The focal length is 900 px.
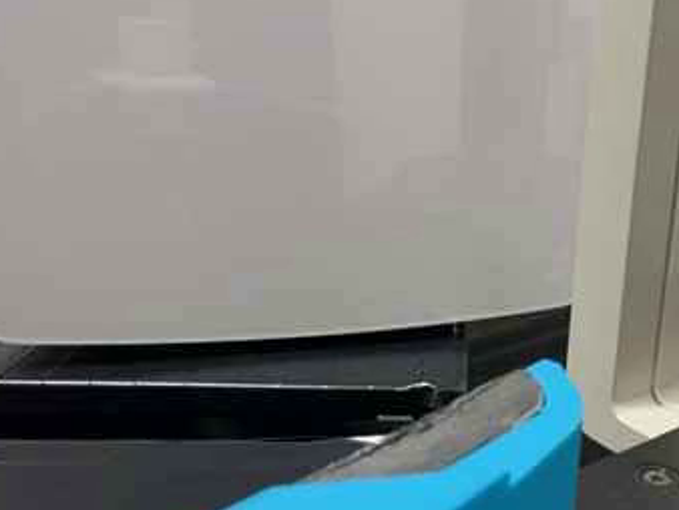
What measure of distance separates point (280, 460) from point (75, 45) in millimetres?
162

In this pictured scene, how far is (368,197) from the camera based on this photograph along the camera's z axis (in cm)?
37.4

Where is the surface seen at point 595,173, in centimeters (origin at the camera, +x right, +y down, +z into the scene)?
(7.9, -2.5, 27.2)

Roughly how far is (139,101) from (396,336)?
0.147 m

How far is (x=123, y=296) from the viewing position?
0.374m

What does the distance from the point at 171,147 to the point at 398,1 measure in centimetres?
10.2

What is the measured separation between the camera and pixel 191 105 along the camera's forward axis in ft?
1.145

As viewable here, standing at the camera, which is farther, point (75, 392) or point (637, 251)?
point (75, 392)

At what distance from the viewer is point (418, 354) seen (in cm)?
38.3

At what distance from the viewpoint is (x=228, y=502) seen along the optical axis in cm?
27.7

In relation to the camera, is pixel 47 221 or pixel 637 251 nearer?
pixel 637 251

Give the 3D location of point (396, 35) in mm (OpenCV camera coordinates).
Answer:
(22, -85, 351)

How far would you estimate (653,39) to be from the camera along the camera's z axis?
24.8 centimetres

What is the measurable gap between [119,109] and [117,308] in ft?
0.265

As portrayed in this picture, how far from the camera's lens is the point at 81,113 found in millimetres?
344

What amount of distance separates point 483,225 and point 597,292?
0.110 m

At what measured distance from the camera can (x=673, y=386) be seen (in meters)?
0.290

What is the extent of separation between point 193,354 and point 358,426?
8.3cm

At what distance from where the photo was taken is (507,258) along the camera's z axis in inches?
15.47

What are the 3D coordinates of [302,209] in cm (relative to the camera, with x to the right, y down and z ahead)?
(-1.5, -1.8, 37.2)

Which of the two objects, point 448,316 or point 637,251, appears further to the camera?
point 448,316
